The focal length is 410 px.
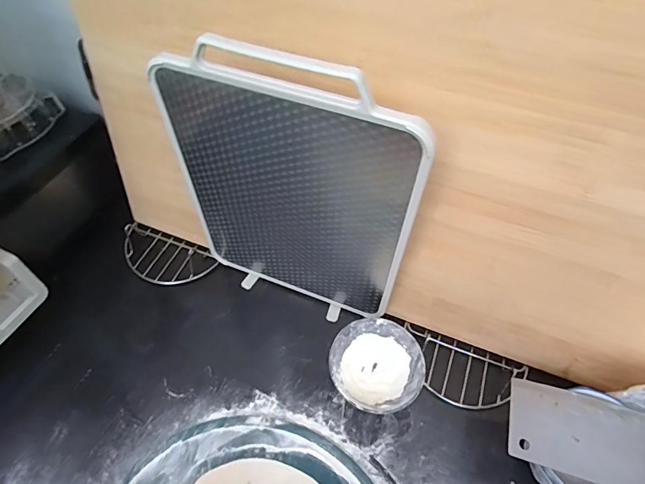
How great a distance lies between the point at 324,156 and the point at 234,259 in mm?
305

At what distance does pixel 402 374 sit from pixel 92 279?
0.55m

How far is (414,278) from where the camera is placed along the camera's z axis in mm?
539

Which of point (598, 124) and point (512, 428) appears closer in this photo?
point (598, 124)

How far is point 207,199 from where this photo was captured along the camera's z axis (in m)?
0.53

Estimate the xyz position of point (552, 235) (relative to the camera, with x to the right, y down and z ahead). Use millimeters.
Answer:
(244, -7, 431)

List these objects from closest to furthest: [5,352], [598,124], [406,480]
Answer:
[598,124]
[406,480]
[5,352]

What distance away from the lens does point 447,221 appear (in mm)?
463

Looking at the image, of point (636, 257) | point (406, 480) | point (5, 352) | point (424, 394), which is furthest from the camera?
point (5, 352)

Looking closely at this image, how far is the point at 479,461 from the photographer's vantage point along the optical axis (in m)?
0.51

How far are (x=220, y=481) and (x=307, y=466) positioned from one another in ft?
0.34

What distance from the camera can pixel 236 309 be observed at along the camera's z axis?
62.3 cm

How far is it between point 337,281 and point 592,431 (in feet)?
1.11

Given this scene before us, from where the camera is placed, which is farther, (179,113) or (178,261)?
(178,261)

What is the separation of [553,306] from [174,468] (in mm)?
496

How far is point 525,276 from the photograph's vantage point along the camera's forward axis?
0.48 meters

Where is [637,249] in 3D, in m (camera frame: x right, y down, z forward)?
(0.315, 0.007, 0.405)

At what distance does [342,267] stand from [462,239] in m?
0.16

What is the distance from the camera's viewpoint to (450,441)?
1.695 feet

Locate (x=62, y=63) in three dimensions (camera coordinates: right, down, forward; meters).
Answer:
(-0.431, -0.297, 0.672)

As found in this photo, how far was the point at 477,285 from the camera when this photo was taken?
1.682 feet

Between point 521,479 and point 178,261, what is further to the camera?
point 178,261

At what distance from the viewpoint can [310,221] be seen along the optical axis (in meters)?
0.49
